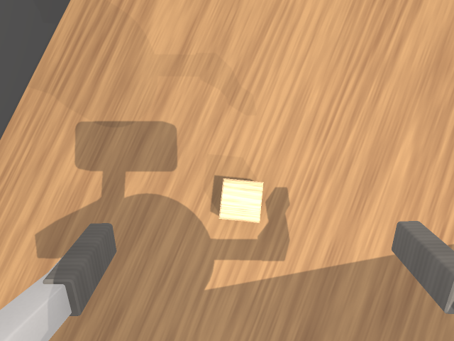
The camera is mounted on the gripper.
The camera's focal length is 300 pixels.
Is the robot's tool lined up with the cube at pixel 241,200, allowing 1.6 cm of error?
no
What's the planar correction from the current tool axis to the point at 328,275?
right by 6.5 cm, down by 8.6 cm
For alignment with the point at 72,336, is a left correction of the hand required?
yes
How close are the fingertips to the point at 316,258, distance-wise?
roughly 12.7 cm
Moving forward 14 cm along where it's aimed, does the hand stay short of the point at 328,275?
no
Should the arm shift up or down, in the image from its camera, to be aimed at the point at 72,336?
down
